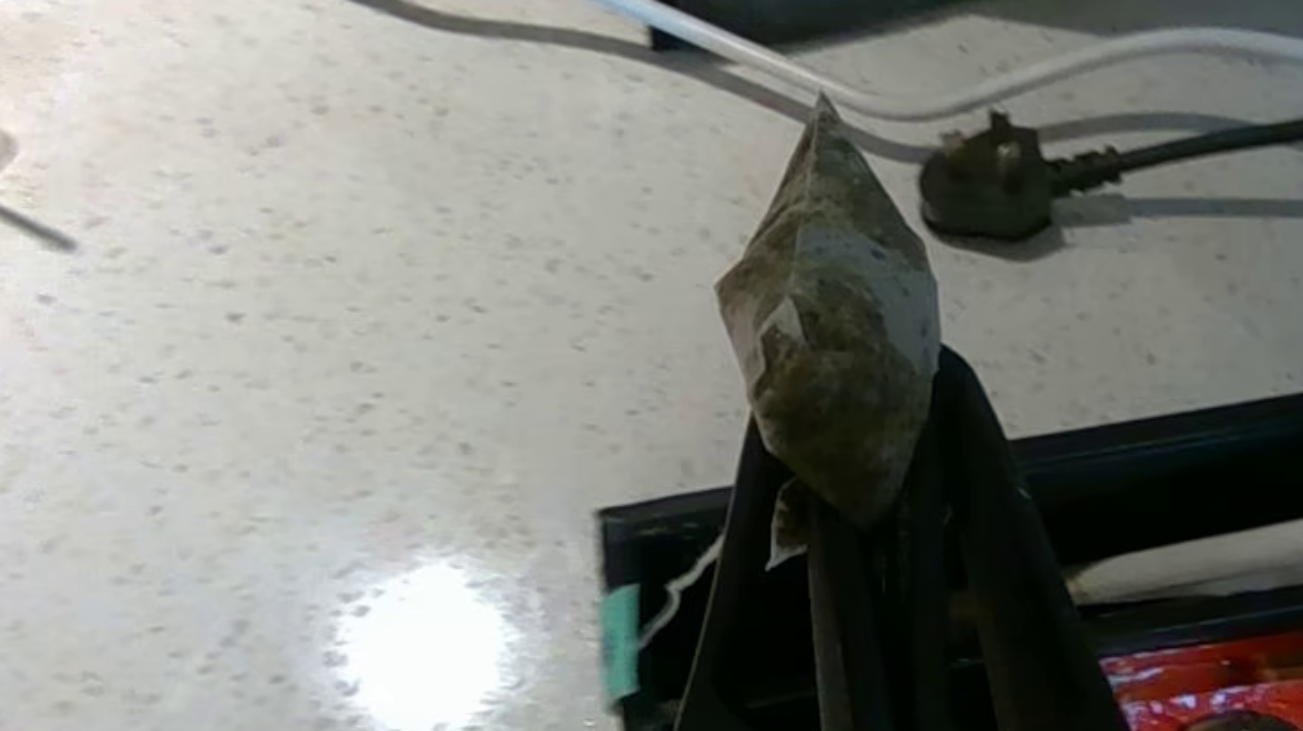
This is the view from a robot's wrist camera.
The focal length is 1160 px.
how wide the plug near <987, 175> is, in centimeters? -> roughly 4.0 centimetres
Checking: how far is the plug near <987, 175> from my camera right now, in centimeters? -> roughly 34.1 centimetres
